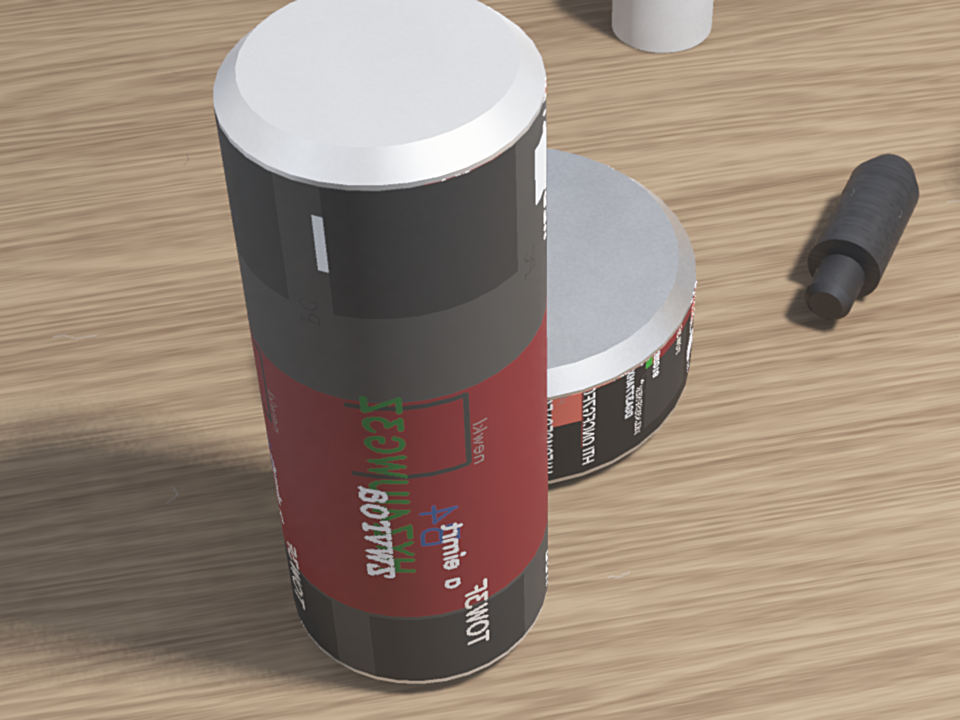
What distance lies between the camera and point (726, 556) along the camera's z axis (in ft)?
1.25

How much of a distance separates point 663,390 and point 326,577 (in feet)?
0.31

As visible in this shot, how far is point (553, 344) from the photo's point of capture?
380mm

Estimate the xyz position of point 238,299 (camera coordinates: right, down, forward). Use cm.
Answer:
(-6.0, -1.5, 44.5)

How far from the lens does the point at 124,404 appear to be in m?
0.42

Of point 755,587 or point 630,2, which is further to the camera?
point 630,2

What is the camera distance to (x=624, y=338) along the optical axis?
38.1 centimetres

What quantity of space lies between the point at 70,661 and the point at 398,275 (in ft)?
0.44

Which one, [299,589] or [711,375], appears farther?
[711,375]

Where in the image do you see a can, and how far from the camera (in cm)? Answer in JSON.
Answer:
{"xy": [398, 320], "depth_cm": 28.8}

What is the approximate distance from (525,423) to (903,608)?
101mm

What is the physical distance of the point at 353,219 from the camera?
273 millimetres

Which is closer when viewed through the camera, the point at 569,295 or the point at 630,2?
the point at 569,295

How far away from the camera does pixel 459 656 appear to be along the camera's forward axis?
35.3cm

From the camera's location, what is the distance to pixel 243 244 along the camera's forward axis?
295 mm

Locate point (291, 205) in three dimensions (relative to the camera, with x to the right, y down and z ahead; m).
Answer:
(-0.029, -0.024, 0.275)

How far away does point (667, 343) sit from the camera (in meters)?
0.39

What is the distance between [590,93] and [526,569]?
0.19 meters
